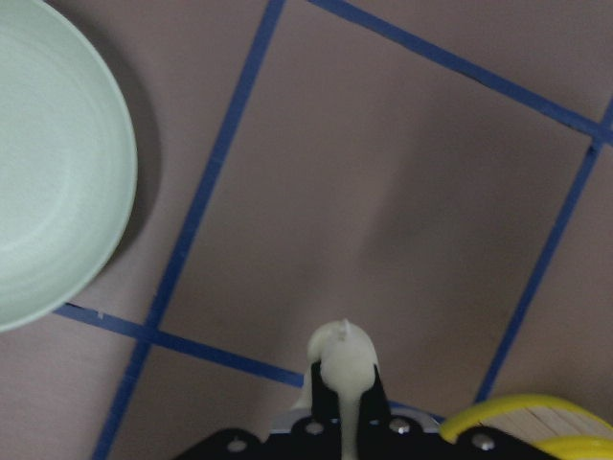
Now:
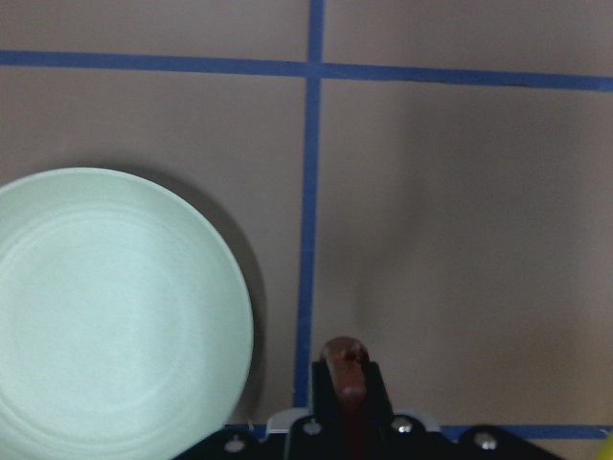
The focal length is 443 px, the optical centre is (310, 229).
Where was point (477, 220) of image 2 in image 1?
[390, 192]
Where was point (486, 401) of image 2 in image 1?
hidden
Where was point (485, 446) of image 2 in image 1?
on the gripper
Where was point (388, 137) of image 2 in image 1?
[334, 79]
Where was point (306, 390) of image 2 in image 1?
[169, 297]
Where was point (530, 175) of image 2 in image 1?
[453, 168]
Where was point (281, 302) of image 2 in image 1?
[172, 203]
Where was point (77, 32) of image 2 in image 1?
out of view
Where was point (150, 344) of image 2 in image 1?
[20, 198]
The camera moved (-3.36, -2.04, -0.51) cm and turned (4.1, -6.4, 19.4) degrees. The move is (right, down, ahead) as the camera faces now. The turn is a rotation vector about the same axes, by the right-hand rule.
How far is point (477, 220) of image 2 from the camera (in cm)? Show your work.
Same point in image 1: (390, 192)
Lens distortion: small
Corrected for the turn = (390, 192) rotated by (-4.1, 6.4, -19.4) degrees = (429, 189)
Parallax in x = 429 - 477 = -48 px
Pixels from centre = 429 - 310 = 119 px
Depth = (focal length * move right - pixels from centre * move ahead) / parallax = (443 * (-3.36) - 119 * (-0.51)) / (-48) = (-1488.48 - (-60.69)) / (-48) = -1427.79 / (-48) = 29.7 cm
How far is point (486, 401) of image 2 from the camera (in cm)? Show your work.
Same point in image 1: hidden, so can't triangulate
Depth by eye ~ 30.0 cm
